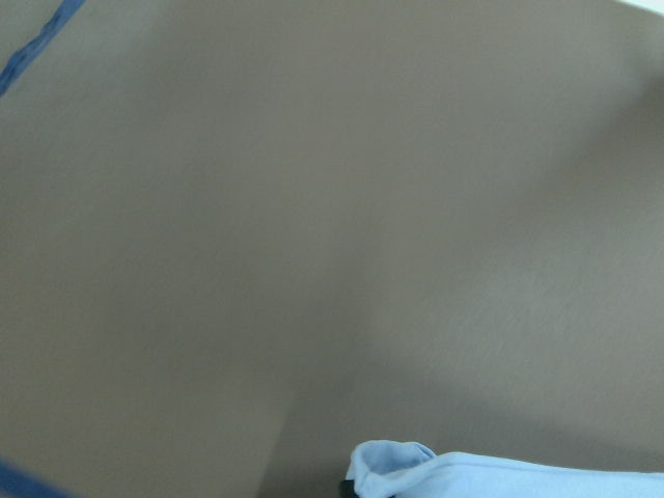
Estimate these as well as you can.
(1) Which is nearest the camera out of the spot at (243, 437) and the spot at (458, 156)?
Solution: The spot at (243, 437).
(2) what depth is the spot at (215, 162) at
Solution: 0.248 meters.
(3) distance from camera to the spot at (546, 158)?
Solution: 0.280 meters.
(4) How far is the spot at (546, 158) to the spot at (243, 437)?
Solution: 0.223 meters.
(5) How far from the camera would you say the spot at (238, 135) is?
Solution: 0.255 meters.
